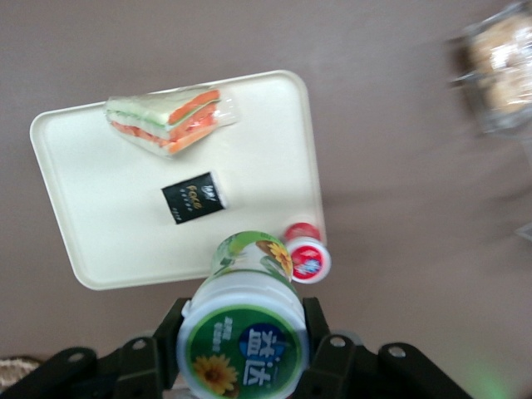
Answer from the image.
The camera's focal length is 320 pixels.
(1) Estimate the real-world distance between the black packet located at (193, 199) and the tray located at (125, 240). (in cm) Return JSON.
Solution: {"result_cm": 14.0}
